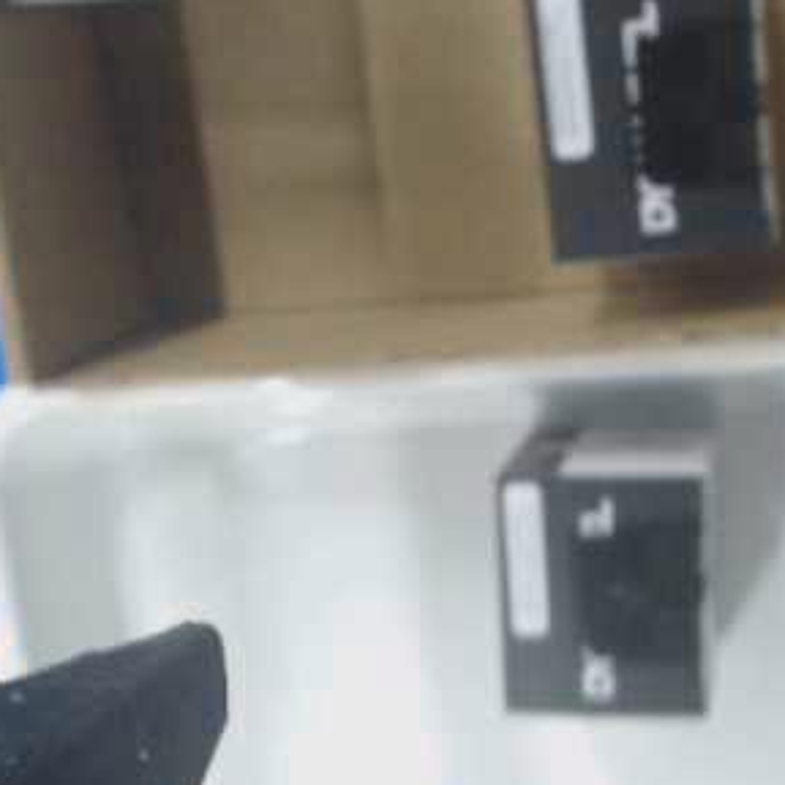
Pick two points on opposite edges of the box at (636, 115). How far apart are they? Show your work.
Actual span: about 4.4 cm
Endpoints: (544, 125), (761, 103)
Span in pixels = sqrt((761 - 544)^2 + (125 - 103)^2) = 218 px
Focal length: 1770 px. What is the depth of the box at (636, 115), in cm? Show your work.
Depth = focal length * actual span / span in pixels = 1770 * 4.4 / 218 = 35.7 cm
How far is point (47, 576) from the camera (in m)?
0.455
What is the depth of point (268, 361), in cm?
40.7
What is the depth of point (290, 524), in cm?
46.5
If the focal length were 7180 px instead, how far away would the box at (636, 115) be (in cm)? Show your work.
Depth = focal length * actual span / span in pixels = 7180 * 4.4 / 218 = 144.9 cm
